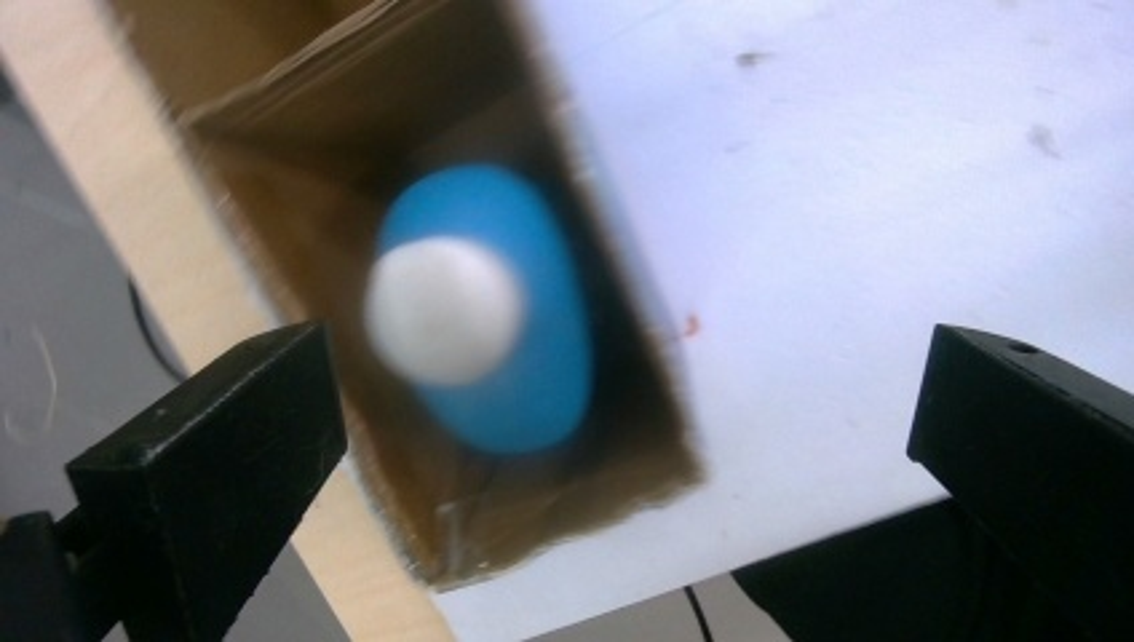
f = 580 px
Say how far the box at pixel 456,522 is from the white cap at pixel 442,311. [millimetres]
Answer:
98
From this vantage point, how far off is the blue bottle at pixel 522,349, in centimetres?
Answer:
14
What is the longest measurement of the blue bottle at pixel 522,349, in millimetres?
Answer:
83
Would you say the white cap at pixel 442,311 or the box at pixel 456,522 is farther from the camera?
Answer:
box
